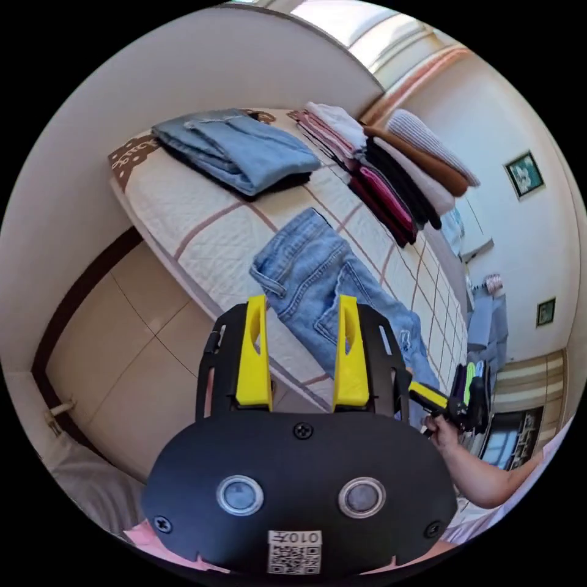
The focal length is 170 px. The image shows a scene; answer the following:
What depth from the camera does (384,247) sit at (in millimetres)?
619

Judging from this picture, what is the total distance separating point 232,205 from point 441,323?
1.164 meters

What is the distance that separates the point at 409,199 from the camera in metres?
0.524

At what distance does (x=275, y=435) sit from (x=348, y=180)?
2.881ft

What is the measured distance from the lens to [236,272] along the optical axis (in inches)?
13.64

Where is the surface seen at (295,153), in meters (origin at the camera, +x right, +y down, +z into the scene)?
(-0.001, -0.402, 0.375)

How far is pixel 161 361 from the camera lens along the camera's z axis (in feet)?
2.473

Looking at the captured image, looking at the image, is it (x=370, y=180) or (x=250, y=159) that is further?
(x=370, y=180)

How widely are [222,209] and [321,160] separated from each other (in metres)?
0.549

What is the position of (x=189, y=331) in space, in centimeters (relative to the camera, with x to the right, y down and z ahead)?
(-60.7, 19.1, 86.2)

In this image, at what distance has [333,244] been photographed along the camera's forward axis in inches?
15.14

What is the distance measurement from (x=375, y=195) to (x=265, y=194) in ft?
1.625

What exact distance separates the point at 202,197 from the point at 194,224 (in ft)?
0.260

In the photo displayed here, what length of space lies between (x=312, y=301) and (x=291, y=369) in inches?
7.03

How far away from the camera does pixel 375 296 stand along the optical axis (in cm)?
45.8

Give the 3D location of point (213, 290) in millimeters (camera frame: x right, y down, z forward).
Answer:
(-177, -16, 347)

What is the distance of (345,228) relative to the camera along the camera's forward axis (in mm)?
536

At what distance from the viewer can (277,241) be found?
0.316 meters

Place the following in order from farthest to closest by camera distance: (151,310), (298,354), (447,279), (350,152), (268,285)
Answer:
(447,279), (151,310), (350,152), (298,354), (268,285)

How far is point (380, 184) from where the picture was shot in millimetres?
560

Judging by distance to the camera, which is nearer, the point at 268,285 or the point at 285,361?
the point at 268,285

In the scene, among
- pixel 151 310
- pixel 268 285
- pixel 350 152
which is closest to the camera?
pixel 268 285

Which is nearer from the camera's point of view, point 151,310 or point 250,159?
point 250,159
